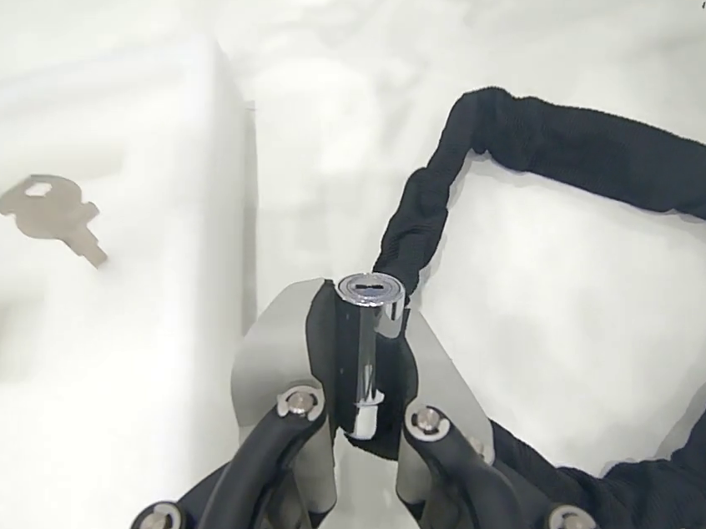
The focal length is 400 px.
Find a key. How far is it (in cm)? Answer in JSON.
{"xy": [52, 216], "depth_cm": 13.6}
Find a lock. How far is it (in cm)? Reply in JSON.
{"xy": [362, 366], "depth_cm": 10.6}
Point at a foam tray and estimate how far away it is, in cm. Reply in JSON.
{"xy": [133, 424], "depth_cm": 13.8}
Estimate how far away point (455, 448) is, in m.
0.080
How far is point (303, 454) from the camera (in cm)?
8.1
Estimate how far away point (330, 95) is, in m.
0.235
